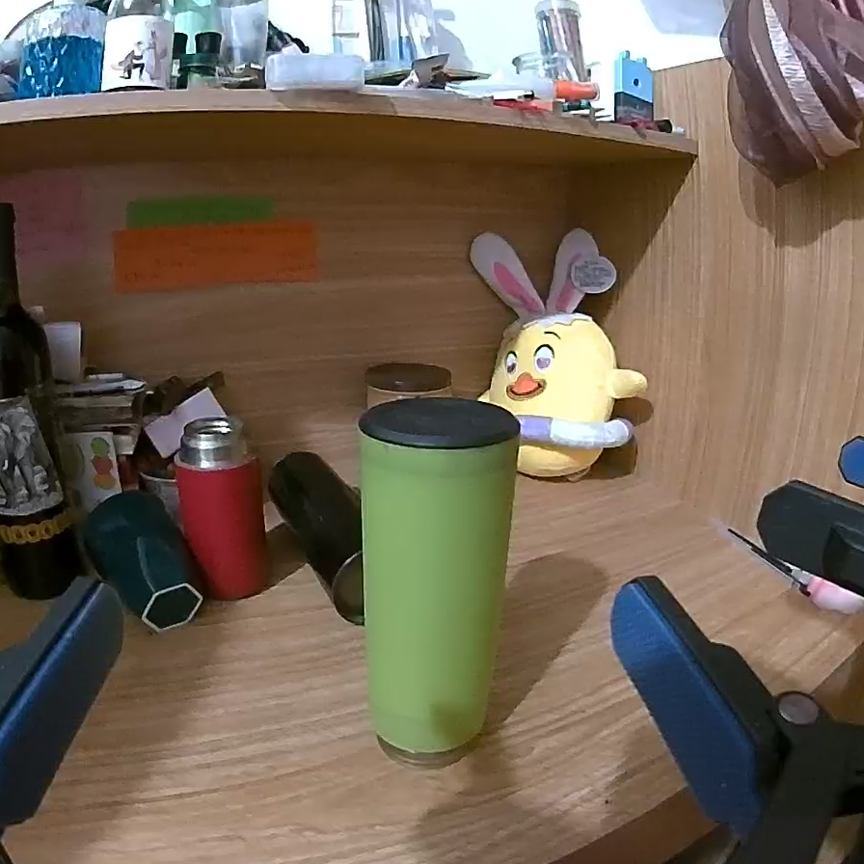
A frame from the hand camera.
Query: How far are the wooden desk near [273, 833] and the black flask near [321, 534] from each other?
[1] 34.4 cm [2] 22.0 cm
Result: 2
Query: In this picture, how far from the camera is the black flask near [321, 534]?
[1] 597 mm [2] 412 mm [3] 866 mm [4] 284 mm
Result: 2
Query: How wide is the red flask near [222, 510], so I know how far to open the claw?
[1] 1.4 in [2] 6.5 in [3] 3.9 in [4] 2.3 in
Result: 4
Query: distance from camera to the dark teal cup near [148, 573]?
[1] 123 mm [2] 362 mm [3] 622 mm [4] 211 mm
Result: 2
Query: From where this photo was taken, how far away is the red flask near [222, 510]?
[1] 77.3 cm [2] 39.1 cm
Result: 2
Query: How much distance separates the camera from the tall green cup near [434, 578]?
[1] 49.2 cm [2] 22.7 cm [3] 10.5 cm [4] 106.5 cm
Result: 2
